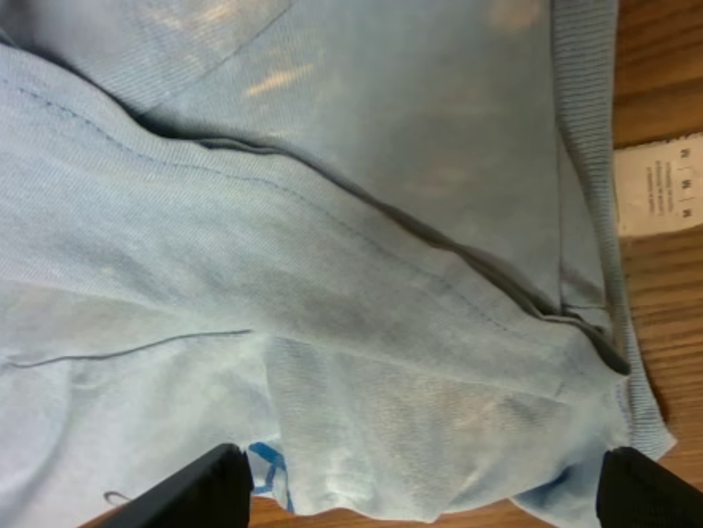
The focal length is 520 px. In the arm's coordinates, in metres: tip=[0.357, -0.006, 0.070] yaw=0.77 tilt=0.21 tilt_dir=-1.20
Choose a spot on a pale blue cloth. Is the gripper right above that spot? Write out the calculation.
Pale blue cloth: at (288, 287)
Spot straight below the gripper: (445, 258)
Error right in the image: about -0.050 m
Error up in the image: about -0.013 m
Image right, in the arm's axes = (cos(yaw), sin(yaw)) = (cos(0.77), sin(0.77)) = (0.718, 0.696)
Image up, in the arm's axes = (-sin(yaw), cos(yaw)) = (-0.696, 0.718)
Move = error right * image right + error up * image up = -0.050 * (0.718, 0.696) + (-0.013) * (-0.696, 0.718) = (-0.027, -0.044) m
Goal = tip + move = (0.357, -0.006) + (-0.027, -0.044) = (0.330, -0.050) m
Distance to move = sqrt((-0.027)^2 + (-0.044)^2) = 0.052 m
Lined up (within 0.02 m)? 0.052 >= 0.02, so no
